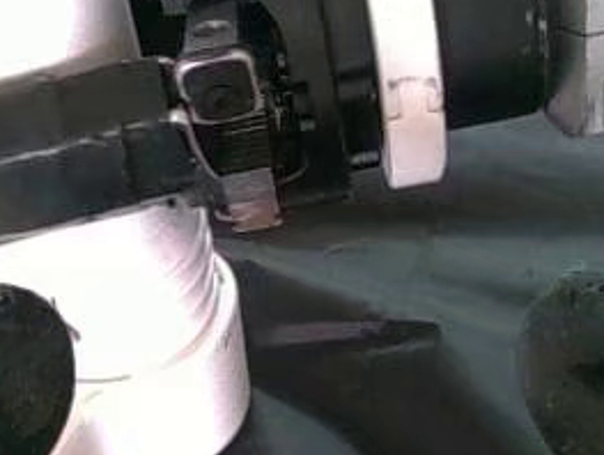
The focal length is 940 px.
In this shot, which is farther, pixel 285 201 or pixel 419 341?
pixel 419 341

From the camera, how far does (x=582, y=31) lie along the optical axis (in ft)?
0.520

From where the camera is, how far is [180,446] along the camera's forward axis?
26.3cm

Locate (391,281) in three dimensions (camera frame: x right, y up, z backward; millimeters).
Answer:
(31, -19, -336)

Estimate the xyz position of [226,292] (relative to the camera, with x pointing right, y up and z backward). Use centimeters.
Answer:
(-2.1, -1.8, -26.0)

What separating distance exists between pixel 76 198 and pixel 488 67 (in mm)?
73

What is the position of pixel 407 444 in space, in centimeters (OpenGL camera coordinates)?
(3.0, -6.3, -27.0)

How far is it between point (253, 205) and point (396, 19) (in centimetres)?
3.9

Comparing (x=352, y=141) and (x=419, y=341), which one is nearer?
(x=352, y=141)

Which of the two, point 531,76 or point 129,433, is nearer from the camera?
point 531,76

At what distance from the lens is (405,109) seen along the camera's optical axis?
160 millimetres

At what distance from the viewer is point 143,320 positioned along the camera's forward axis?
23.1 cm

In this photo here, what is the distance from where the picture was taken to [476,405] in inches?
10.89

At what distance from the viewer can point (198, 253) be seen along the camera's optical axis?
23.8cm

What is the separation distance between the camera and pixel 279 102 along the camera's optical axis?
15.8cm

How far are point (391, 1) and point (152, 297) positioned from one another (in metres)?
0.105

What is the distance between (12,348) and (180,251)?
0.140 meters

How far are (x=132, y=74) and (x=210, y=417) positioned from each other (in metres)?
0.134

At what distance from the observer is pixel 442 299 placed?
0.323 m

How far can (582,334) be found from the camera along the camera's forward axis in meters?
0.092
